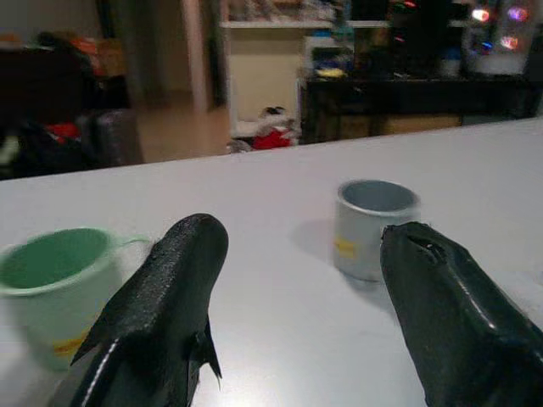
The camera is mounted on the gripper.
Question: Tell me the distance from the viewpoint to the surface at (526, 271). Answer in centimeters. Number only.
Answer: 35.7

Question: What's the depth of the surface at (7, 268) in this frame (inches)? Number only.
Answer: 10.1

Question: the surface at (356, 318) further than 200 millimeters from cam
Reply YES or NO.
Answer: YES

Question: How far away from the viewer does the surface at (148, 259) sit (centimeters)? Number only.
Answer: 7.5

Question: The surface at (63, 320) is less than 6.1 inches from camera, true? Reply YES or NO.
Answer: NO

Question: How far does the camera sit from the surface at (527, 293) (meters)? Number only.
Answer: 0.328

